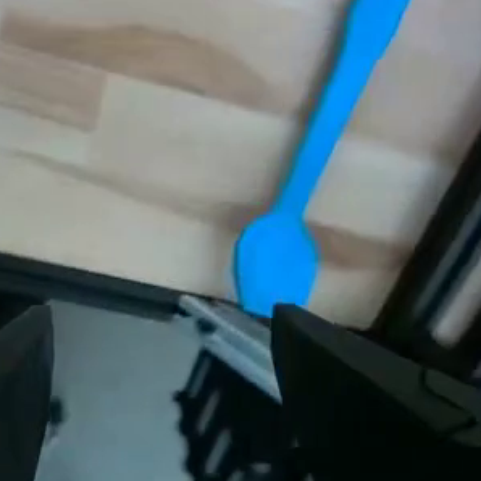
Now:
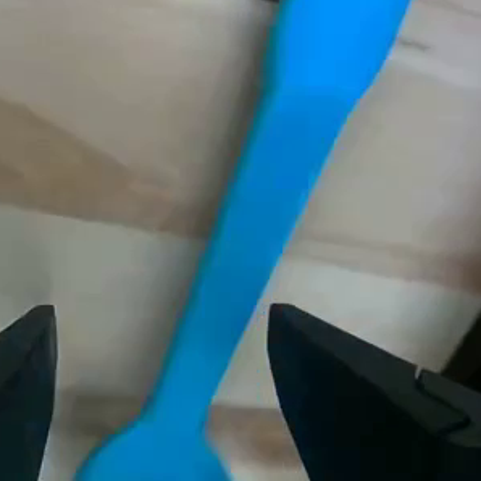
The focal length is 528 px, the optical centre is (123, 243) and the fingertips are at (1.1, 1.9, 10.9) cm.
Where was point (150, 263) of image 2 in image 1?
[277, 134]
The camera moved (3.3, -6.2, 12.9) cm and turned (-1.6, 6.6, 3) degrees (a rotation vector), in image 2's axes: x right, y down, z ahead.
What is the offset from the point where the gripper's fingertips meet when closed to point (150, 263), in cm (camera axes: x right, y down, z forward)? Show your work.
Match in image 1: (277, 134)
Lens distortion: small
Without the rotation = (277, 134) rotated by (1.6, -6.6, -3) degrees = (208, 115)
Disparity in y = 115 − 263 = -148 px
Pixels from centre = 115 − 243 = -128 px
Depth = (focal length × move down − pixels from centre × move ahead) / disparity = (528 × (-6.2) − (-128) × 12.9) / (-148) = (-3273.6 − (-1651.2)) / (-148) = -1622.4 / (-148) = 11.0 cm
Right of the camera = (x − centre x) × depth / focal length = (150 − 123) × 11.0 / 528 = 0.6 cm
Down from the camera = (y − centre y) × depth / focal length = (263 − 243) × 11.0 / 528 = 0.4 cm
Offset = (right, down, depth) − fingertips = (0.6, 0.4, 11.0) − (1.1, 1.9, 10.9) = (-0.5, -1.5, 0.1) cm
Between the fingers? maybe
